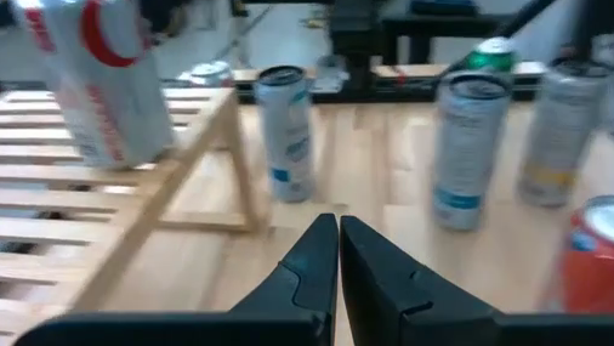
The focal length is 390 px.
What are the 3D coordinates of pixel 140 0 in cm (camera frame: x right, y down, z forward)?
(-12.7, -13.1, 29.2)

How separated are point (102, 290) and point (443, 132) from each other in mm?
312

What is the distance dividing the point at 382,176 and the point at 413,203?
0.064 meters

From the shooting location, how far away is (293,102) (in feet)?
1.354

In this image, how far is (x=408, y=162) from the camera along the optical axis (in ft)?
1.779

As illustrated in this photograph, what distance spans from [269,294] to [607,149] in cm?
62.3

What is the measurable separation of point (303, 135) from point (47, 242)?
280 millimetres

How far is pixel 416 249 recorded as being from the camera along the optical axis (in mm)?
411

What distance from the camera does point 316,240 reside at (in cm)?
8.6

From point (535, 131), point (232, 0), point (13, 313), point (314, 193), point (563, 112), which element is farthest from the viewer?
point (232, 0)

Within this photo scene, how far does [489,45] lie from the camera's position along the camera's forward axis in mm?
534

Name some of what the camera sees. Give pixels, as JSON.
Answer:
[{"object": "shelf", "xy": [55, 220]}]

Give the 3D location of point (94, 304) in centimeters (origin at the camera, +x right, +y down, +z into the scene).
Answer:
(-10.3, 6.3, 18.9)

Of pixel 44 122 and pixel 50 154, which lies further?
pixel 44 122

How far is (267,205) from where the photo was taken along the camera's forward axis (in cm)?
48.9

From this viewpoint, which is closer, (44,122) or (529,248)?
(44,122)

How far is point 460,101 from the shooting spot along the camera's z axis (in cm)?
34.9

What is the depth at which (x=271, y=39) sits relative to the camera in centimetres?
382.2
